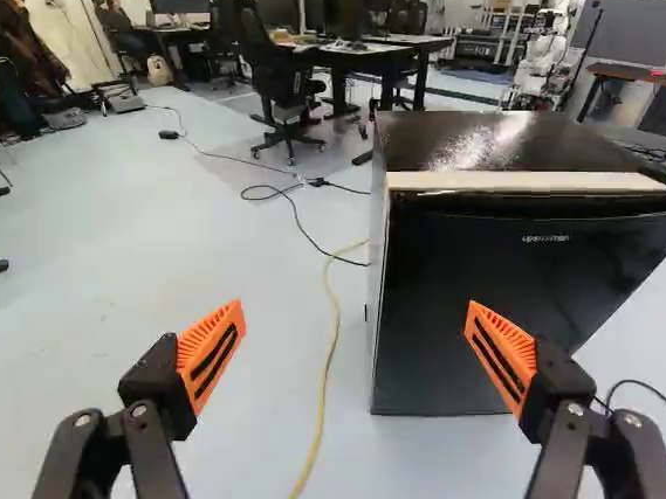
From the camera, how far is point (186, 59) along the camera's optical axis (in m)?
4.933

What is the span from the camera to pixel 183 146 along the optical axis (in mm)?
2736

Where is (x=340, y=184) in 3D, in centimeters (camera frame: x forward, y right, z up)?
(204.2, 5.7, 47.5)

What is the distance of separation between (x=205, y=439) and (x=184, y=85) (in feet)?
17.870

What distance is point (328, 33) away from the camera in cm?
211.3

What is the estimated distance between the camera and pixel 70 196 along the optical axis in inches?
82.76

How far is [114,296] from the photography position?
1331mm

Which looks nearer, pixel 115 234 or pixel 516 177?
pixel 516 177

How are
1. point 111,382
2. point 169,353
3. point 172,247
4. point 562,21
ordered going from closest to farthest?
point 169,353 → point 111,382 → point 172,247 → point 562,21

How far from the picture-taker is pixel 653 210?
1.155ft

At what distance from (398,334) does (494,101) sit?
4.390 meters

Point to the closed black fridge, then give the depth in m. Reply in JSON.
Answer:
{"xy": [473, 244], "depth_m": 0.405}

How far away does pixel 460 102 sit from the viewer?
367.7 centimetres

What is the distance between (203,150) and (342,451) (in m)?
2.665

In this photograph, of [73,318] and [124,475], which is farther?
[73,318]

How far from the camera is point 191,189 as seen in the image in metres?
2.076

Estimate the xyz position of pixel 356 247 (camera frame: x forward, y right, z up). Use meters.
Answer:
(1.495, 0.130, 0.009)

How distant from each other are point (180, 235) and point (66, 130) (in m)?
3.101
